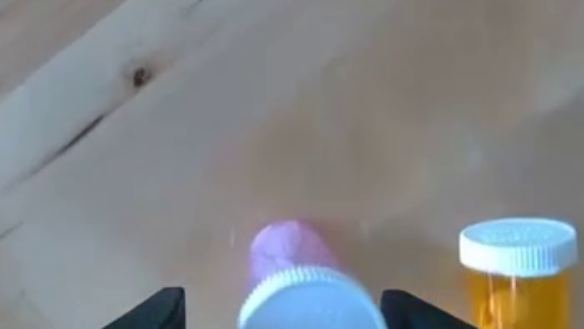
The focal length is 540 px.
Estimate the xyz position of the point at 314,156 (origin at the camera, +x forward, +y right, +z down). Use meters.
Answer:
(0.149, 0.006, -0.002)

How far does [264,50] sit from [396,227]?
0.06 metres

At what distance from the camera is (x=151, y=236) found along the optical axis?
14.9 cm

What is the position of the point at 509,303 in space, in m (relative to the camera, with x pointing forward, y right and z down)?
(0.144, 0.057, 0.037)

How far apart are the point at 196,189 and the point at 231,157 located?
1.3 cm

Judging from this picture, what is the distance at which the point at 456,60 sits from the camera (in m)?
0.15

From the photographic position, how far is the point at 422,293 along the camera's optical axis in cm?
15.5

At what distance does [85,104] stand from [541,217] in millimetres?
129

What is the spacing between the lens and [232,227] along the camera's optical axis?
150 millimetres

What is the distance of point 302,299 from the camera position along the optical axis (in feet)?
0.28

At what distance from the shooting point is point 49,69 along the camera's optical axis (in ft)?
0.47

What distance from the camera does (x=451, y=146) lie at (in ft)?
0.50

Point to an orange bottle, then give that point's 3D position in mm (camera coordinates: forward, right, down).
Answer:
(521,293), at (143, 60, 34)

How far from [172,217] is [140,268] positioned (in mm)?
18

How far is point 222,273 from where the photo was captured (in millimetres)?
151
